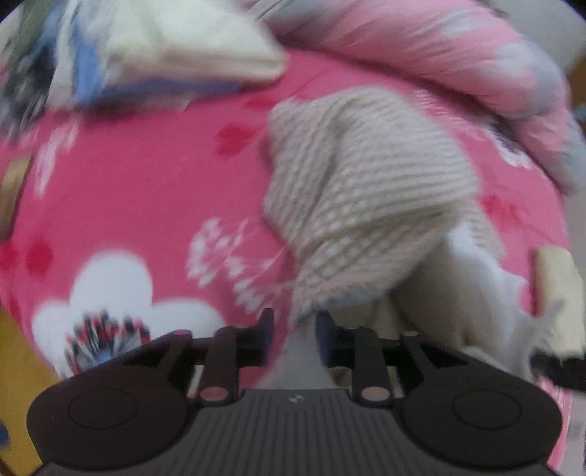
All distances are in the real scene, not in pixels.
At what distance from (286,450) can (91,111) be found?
0.520m

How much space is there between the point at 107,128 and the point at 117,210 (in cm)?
16.6

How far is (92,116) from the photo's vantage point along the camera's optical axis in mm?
326

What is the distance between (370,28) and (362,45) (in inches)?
1.83

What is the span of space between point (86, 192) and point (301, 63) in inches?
18.15

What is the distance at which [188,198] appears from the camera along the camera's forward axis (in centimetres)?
32.5

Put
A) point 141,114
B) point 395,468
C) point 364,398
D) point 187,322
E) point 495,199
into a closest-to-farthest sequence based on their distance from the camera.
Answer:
point 395,468, point 364,398, point 187,322, point 141,114, point 495,199

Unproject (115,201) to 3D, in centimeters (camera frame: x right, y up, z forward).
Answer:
(-23.2, 6.0, 29.6)

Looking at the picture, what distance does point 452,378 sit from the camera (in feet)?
0.200

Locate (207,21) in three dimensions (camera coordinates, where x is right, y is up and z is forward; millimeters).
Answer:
(-135, 351, 296)

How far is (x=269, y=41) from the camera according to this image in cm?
38.4

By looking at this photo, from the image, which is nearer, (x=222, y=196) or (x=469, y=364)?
(x=469, y=364)

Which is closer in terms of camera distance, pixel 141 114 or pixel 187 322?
pixel 187 322

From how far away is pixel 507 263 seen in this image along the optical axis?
401 mm

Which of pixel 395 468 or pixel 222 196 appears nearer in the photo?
pixel 395 468

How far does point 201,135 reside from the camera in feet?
1.193

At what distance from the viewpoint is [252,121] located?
0.389 meters

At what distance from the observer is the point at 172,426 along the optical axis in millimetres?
46

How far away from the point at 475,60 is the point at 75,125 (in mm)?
781

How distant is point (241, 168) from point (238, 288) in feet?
0.540

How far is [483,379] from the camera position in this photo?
5.7cm

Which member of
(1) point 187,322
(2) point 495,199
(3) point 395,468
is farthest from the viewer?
(2) point 495,199

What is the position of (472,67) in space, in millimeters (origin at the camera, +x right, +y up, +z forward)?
(380, 385, 390)
